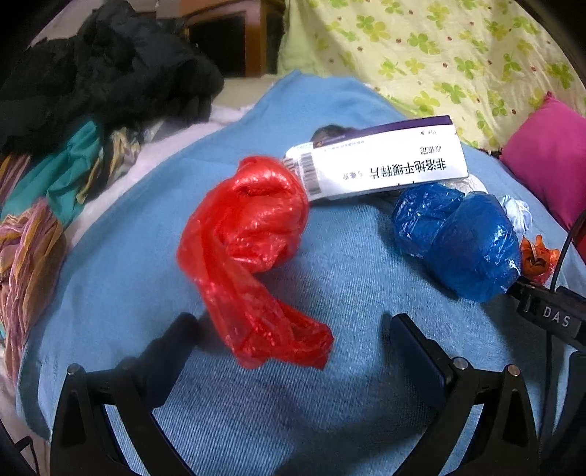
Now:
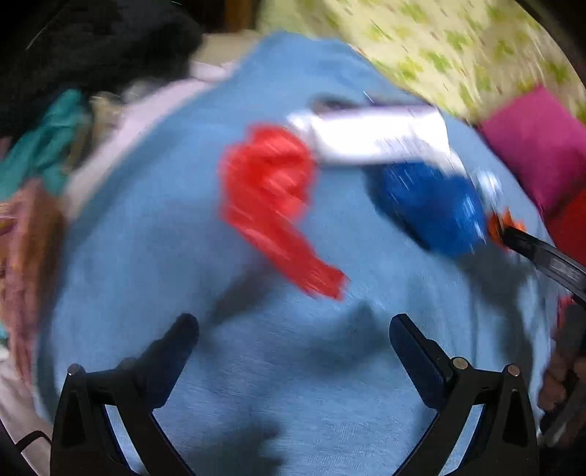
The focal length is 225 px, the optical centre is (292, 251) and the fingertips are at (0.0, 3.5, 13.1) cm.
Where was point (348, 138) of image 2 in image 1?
[349, 167]
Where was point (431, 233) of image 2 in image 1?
[454, 275]
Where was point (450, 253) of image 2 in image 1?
[479, 299]
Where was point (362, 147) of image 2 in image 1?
[366, 178]
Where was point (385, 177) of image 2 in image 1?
[397, 212]
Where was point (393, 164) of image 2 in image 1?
[405, 196]
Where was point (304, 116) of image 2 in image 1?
[302, 148]
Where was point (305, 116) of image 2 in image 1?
[303, 148]
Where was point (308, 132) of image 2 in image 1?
[302, 163]
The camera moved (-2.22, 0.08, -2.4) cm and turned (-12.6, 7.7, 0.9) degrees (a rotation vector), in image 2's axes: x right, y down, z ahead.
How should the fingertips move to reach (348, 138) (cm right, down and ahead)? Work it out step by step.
Same point in image 1: (349, 167)
Lens distortion: too large to triangulate
Depth ≈ 14.2 cm
Right of the camera ≈ 4.0 cm
Down from the camera ≈ -8.1 cm
Offset = (right, down, depth) - fingertips = (4.0, -8.1, 14.2) - (0.0, 3.5, 13.1) = (4.0, -11.6, 1.1) cm
Is that point where the fingertips would close? no
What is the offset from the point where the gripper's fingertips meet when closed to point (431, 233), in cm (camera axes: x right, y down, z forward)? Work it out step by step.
Same point in image 1: (454, 275)
Lens distortion: too large to triangulate
Depth ≈ 13.8 cm
Right of the camera ≈ 9.9 cm
Down from the camera ≈ -1.3 cm
Offset = (right, down, depth) - fingertips = (9.9, -1.3, 13.8) - (0.0, 3.5, 13.1) = (9.9, -4.8, 0.7) cm
Is that point where the fingertips would close? no
